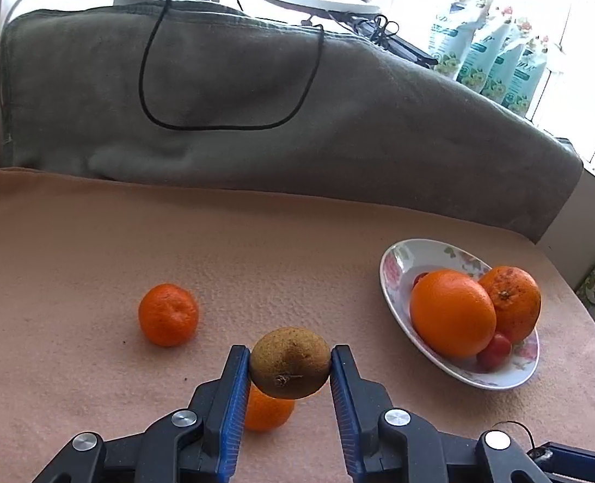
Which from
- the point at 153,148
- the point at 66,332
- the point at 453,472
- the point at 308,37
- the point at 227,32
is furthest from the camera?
the point at 153,148

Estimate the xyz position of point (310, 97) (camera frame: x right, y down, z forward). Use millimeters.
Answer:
(13, -142, 308)

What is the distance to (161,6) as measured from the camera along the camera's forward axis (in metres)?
0.238

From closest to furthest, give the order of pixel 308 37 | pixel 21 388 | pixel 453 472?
pixel 453 472
pixel 21 388
pixel 308 37

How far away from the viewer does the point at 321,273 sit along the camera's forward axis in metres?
0.302

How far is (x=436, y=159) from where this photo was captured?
0.371 meters

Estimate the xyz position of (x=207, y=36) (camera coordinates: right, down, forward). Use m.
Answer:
(-0.078, -0.184, 0.250)

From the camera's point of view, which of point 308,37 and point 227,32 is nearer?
point 227,32

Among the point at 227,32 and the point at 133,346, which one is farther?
the point at 227,32

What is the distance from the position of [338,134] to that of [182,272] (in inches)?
7.80

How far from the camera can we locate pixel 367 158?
0.346 m

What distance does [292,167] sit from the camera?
33.6 cm

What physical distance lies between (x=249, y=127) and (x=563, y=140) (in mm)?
536

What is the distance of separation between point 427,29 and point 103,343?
67.1cm

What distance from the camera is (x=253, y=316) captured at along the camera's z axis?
245mm

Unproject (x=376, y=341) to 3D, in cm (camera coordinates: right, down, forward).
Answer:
(6.4, 7.9, 25.3)

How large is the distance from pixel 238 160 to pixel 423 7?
3.543 ft

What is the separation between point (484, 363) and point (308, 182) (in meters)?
0.248

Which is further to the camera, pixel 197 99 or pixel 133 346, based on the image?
pixel 197 99

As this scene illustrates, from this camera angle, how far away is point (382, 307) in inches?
11.28

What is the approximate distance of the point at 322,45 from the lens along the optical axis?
289mm

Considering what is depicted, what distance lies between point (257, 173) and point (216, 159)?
1.71 inches

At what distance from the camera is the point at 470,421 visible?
20.2 cm
